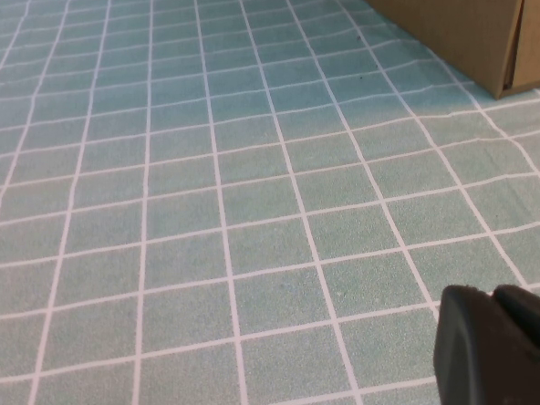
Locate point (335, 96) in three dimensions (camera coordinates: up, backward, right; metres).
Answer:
(0.078, -0.408, 0.048)

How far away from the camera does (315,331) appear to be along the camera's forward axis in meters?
0.255

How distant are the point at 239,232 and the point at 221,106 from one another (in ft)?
0.455

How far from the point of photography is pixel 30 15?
596 millimetres

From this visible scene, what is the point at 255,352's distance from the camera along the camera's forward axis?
0.250 meters

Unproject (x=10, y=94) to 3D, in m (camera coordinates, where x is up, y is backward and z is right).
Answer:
(0.089, -0.465, -0.214)

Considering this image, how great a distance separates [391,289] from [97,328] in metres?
0.144

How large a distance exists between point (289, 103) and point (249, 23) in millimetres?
151

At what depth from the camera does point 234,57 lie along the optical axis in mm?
473

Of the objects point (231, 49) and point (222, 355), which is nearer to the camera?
point (222, 355)

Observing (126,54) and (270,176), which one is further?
(126,54)

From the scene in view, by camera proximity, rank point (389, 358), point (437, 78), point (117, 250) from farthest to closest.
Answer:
point (437, 78)
point (117, 250)
point (389, 358)

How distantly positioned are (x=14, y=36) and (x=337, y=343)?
1.564 feet

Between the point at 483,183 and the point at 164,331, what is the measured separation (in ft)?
0.639

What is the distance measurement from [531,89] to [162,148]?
259 millimetres

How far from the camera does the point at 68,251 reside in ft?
1.030

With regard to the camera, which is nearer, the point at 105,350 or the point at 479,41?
the point at 105,350

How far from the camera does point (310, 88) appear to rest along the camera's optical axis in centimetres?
41.9

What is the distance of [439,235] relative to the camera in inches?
11.49

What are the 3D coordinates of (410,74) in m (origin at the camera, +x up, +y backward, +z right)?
(0.097, -0.420, 0.105)

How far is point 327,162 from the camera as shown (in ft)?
1.145

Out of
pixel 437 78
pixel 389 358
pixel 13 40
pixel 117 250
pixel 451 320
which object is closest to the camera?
pixel 451 320

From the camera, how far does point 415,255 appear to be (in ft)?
0.929
